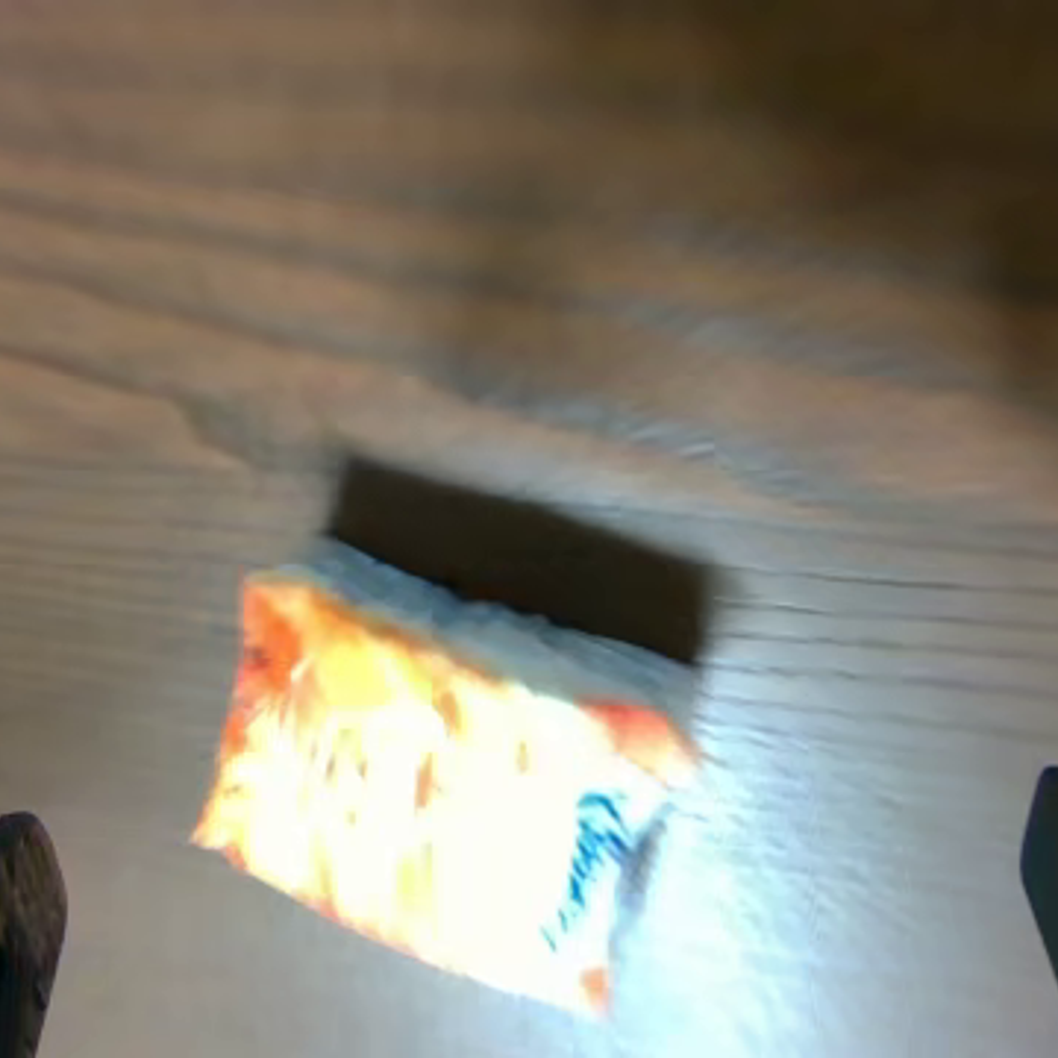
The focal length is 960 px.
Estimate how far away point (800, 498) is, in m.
0.152
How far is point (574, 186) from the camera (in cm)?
14.8
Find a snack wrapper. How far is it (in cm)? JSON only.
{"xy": [456, 762], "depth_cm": 14.1}
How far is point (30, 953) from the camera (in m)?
0.087
